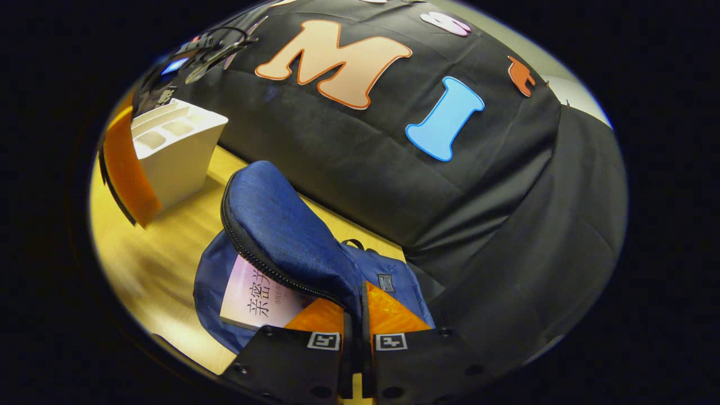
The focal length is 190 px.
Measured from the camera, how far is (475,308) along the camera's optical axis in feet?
1.602

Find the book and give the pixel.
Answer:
(253,298)

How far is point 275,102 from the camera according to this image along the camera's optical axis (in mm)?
402

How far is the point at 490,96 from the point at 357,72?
1.425 ft

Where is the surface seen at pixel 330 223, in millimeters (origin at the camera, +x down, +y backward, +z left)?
(54, -529, 90)

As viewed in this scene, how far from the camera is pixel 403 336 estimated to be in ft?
0.206

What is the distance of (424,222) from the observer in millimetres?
558

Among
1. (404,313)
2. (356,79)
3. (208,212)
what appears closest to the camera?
(404,313)

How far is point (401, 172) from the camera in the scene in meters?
0.490

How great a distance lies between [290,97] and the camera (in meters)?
0.397

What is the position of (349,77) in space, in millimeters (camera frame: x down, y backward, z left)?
(-395, -366, 31)

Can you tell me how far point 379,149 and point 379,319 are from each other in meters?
0.458

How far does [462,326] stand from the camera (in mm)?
476

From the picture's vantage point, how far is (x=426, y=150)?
455mm

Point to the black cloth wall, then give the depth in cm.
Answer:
(394,180), 50.3 cm

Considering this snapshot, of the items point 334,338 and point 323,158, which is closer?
point 334,338

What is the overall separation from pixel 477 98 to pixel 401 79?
0.254m

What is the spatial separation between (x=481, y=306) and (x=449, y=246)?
32.4 centimetres

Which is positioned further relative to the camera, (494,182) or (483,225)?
(483,225)

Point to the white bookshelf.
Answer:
[174,149]
